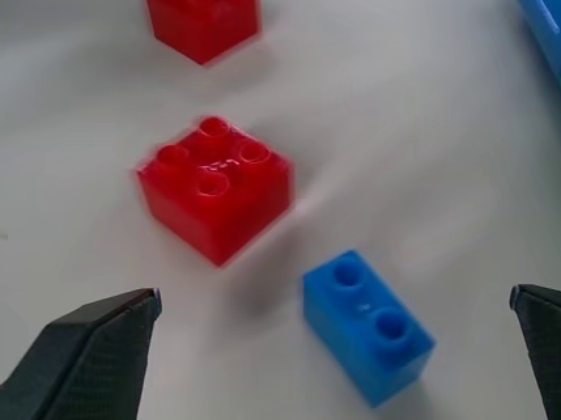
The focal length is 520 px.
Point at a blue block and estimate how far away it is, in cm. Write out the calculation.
Pixel: (369, 327)
Edges: (320, 265), (409, 383)
Span in the image = sqrt((409 - 320)**2 + (383 - 265)**2) = 148 px
Physical span ~ 3.6 cm
Depth = focal length * physical span / span in the image = 520 * 3.6 / 148 = 12.6 cm
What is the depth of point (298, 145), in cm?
18.1
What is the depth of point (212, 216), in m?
0.137
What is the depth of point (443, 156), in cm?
17.8
